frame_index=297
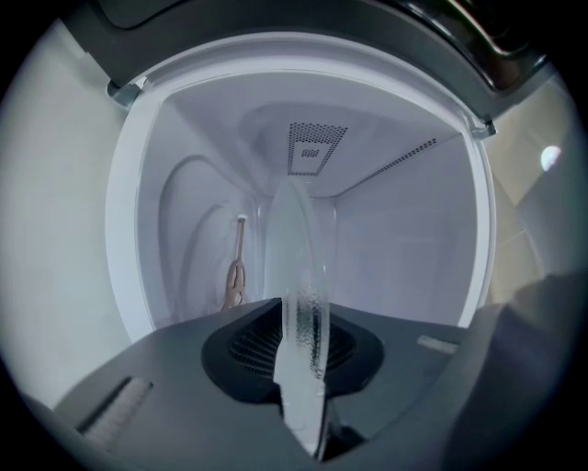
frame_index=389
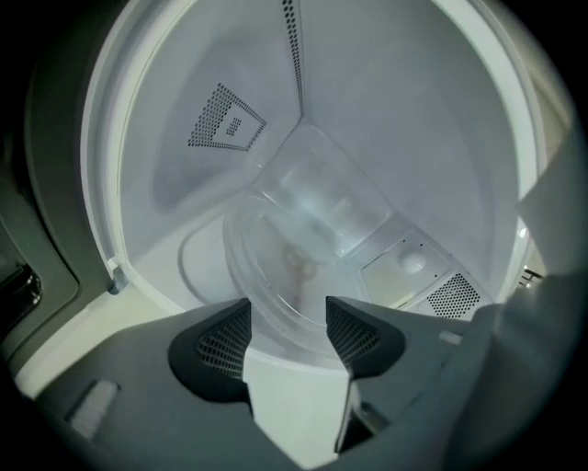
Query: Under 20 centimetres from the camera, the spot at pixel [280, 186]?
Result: no
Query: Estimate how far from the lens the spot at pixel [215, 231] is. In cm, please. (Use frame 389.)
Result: approx. 14.1 centimetres
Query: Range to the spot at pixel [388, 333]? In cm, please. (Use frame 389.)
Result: approx. 4.1 centimetres
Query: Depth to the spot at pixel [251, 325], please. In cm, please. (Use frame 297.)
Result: approx. 6.7 centimetres
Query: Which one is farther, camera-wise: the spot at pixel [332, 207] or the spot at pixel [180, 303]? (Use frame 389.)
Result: the spot at pixel [332, 207]
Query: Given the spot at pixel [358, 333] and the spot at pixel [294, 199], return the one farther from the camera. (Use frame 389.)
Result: the spot at pixel [294, 199]
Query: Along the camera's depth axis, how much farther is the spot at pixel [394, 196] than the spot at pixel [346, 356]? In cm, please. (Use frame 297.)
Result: approx. 6.8 centimetres
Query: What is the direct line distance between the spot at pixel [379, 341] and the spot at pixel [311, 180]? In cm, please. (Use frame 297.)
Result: approx. 21.5 centimetres
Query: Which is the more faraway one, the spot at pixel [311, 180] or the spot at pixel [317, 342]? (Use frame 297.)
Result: the spot at pixel [311, 180]
